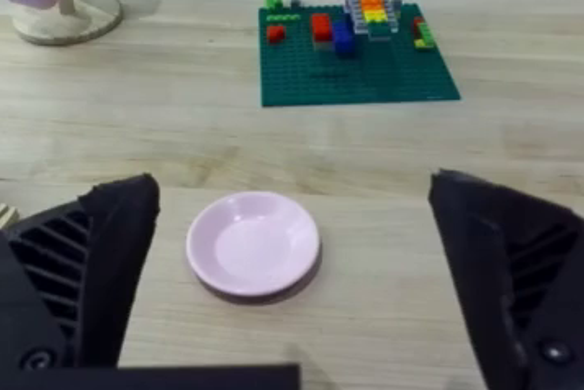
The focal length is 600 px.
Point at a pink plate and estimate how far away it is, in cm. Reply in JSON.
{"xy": [252, 246], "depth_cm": 36.1}
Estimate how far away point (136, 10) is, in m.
0.60
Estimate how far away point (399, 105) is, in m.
0.48
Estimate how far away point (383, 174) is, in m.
0.42
